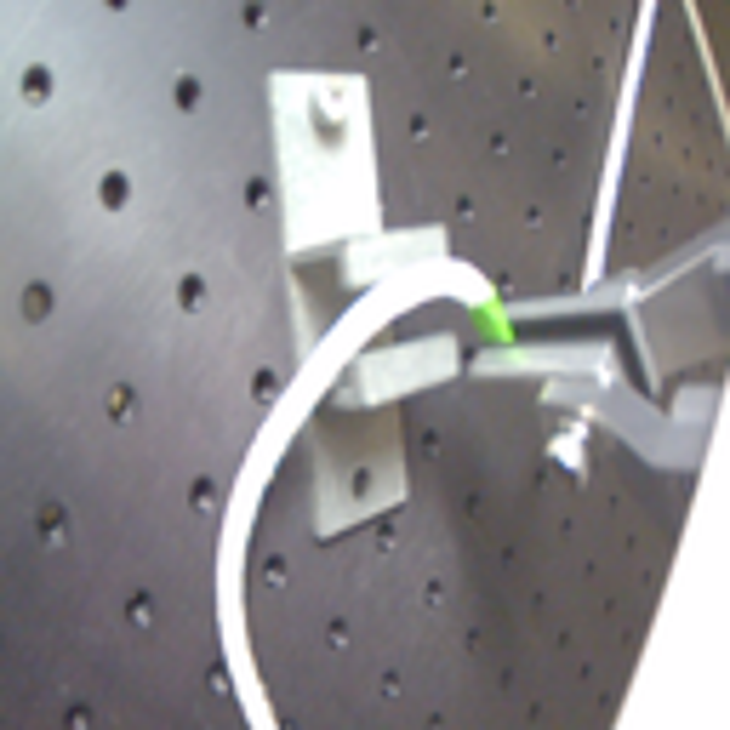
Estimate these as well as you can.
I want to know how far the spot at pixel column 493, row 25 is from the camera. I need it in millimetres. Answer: 192 millimetres
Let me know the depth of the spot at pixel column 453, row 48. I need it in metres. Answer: 0.180 metres
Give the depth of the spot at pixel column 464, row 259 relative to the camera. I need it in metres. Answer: 0.184 metres
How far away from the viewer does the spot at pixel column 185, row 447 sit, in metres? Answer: 0.132 metres
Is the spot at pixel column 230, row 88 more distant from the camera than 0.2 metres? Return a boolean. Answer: False
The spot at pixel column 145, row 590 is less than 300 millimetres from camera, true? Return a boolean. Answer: True
